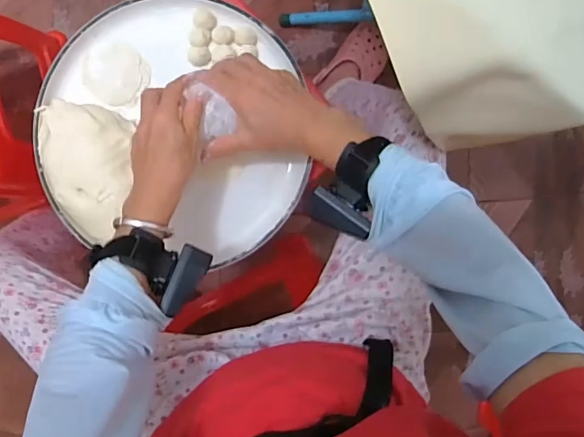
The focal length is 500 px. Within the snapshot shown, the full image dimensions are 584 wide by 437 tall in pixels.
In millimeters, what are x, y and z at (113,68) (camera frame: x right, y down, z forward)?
(-209, -178, 544)

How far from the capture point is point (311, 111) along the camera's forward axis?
1.521ft

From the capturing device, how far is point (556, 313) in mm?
325

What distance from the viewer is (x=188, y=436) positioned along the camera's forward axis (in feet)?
1.443

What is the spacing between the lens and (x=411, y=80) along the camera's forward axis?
41.2 centimetres

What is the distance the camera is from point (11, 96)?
0.864 metres

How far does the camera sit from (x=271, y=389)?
0.446 m

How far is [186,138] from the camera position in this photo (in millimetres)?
462

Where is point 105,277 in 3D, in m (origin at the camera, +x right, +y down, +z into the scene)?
(-0.152, 0.052, 0.393)

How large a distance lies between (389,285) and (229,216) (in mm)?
210

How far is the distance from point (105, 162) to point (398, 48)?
0.328 meters

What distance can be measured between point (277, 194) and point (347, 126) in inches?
5.88

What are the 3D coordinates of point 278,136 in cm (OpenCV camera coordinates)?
(-1.2, -7.8, 47.7)

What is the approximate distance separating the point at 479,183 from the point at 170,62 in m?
0.899

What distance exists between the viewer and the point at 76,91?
0.538 meters

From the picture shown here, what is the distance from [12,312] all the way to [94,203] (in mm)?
184

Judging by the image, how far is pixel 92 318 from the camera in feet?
1.193
